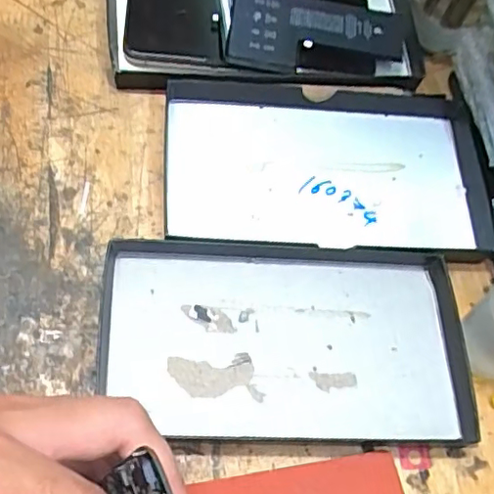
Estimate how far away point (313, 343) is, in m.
0.280
